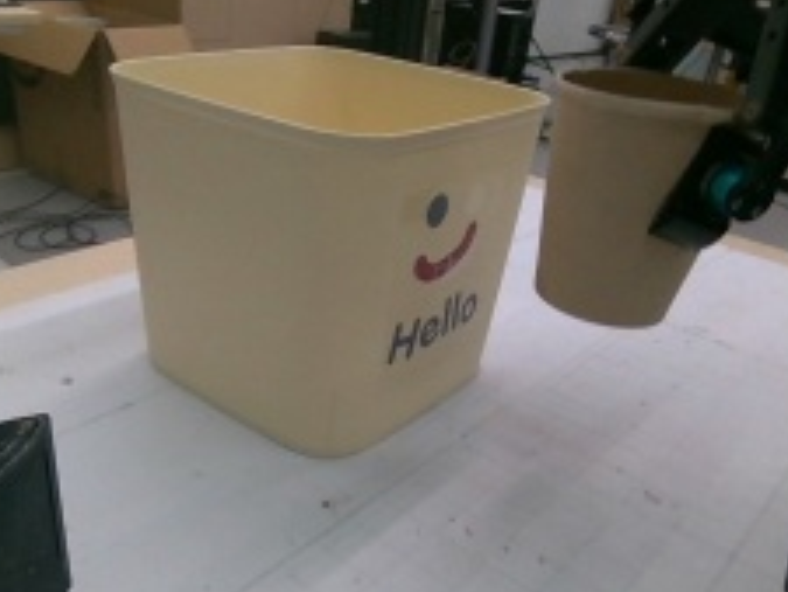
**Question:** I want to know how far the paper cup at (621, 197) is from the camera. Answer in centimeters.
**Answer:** 27.0

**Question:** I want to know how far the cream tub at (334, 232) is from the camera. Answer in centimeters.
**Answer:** 28.6

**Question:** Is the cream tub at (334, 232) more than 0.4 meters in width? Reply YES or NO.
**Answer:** NO.

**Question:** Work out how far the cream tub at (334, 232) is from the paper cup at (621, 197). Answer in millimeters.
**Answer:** 104

